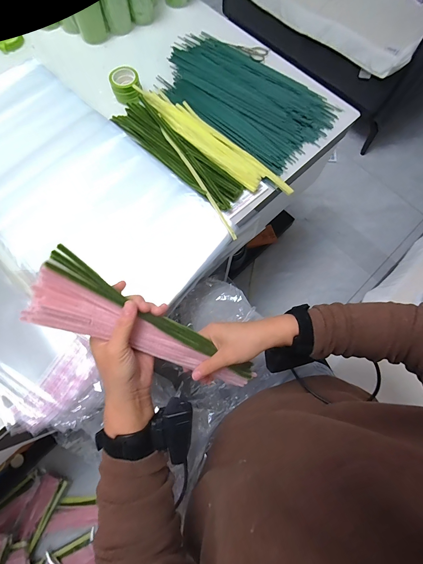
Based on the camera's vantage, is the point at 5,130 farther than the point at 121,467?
Yes

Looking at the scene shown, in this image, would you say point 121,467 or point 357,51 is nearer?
point 121,467

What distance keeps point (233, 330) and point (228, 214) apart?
248 mm

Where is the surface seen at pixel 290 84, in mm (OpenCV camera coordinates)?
(183, -457, 643)

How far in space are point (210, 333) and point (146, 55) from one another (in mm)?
682

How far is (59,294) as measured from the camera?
27.1cm

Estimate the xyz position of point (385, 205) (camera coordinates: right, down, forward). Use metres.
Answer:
(0.764, -0.335, 1.224)

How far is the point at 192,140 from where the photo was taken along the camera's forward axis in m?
0.55

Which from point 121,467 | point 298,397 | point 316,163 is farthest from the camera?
point 316,163

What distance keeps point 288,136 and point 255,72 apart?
0.667ft

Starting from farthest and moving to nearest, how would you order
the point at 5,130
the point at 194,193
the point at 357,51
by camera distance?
1. the point at 357,51
2. the point at 5,130
3. the point at 194,193

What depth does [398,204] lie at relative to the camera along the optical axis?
4.008ft

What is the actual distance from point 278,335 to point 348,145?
1285 millimetres

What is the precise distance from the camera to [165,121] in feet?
1.82

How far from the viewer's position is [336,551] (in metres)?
0.19

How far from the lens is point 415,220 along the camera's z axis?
1.19 meters

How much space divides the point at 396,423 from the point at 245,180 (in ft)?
1.43

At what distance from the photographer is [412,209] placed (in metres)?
1.21

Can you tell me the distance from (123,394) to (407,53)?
129.2cm

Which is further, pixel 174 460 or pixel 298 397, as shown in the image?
pixel 298 397

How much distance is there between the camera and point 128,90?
0.58 m

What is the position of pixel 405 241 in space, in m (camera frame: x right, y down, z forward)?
(0.804, -0.170, 1.155)

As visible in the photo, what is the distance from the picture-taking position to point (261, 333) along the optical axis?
0.35 meters
